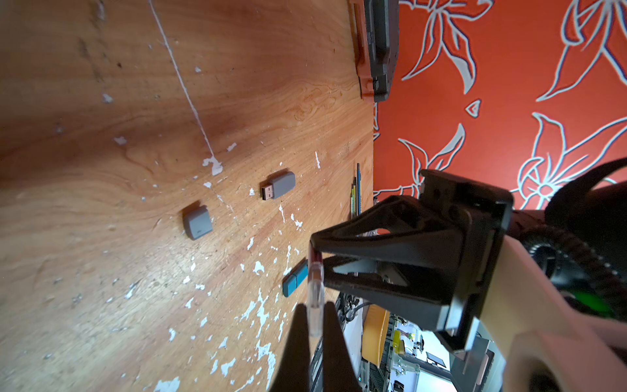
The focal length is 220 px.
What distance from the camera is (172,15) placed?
0.404 ft

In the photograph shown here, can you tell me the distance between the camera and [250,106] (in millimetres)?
183

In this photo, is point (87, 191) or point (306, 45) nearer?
point (87, 191)

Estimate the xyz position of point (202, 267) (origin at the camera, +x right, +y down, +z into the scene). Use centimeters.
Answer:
(-8.1, 5.2, 15.6)

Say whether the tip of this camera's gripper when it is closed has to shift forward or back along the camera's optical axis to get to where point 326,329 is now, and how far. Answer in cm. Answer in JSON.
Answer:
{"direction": "back", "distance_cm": 1.8}

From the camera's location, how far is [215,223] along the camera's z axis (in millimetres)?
162

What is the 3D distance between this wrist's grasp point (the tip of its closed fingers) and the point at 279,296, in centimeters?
17.4

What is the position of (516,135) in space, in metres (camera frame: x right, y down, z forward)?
(0.510, -0.129, 0.560)

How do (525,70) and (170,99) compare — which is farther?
(525,70)

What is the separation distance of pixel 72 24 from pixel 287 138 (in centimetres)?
16.3

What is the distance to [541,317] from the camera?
0.321ft

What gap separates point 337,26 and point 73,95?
33.2cm

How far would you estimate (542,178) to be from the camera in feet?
1.875

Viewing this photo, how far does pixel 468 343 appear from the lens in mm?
151

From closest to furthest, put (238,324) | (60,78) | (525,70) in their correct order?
(60,78), (238,324), (525,70)

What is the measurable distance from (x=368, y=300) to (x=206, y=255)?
0.116 metres

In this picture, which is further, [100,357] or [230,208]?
[230,208]

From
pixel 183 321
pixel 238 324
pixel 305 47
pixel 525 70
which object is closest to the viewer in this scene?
pixel 183 321

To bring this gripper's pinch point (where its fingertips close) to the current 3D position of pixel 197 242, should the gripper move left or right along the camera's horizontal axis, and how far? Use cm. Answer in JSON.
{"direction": "left", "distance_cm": 8.2}

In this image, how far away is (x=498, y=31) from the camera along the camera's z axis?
50.0 centimetres

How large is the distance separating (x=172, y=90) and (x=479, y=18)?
2.208 ft

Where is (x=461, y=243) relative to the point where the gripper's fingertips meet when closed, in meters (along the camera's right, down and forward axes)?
(0.086, -0.020, 0.036)

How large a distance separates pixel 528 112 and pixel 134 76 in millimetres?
749

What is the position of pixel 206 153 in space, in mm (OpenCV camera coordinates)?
(-76, -23, 150)

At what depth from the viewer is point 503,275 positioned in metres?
0.127

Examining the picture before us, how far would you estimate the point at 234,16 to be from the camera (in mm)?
161

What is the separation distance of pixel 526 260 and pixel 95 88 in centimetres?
22.2
